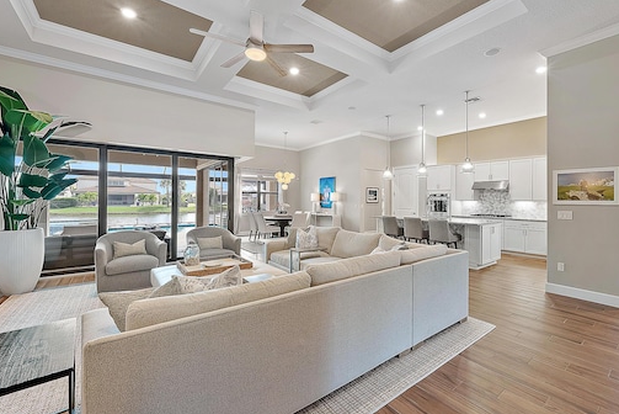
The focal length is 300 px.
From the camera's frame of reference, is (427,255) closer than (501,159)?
Yes

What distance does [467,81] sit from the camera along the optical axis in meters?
4.67

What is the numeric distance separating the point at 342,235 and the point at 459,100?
3.66 metres

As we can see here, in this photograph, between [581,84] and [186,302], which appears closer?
[186,302]

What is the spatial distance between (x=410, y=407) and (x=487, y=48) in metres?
4.09

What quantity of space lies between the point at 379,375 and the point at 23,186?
4.66 metres

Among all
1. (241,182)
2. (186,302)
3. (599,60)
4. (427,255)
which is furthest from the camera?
(241,182)

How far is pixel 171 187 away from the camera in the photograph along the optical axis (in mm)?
6198

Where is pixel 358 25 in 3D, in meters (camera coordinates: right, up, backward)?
(0.63, 2.25, -3.58)

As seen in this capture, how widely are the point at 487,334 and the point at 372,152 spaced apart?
666 centimetres

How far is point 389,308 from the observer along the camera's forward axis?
229 centimetres

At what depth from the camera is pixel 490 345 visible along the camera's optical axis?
8.43 ft

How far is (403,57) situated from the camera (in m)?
4.18

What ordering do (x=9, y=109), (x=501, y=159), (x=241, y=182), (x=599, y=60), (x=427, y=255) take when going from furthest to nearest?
(x=241, y=182), (x=501, y=159), (x=9, y=109), (x=599, y=60), (x=427, y=255)

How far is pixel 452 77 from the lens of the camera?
448cm

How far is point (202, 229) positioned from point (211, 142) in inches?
70.4

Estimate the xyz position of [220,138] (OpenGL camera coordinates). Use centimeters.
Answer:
(-172, 138, -614)

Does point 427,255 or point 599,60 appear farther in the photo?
point 599,60

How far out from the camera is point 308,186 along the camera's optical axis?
10.6m

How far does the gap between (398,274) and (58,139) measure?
18.4 feet

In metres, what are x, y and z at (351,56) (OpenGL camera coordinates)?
(0.60, 2.06, -3.97)

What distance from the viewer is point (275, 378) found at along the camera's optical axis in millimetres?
1718

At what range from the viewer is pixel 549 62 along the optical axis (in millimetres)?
3716
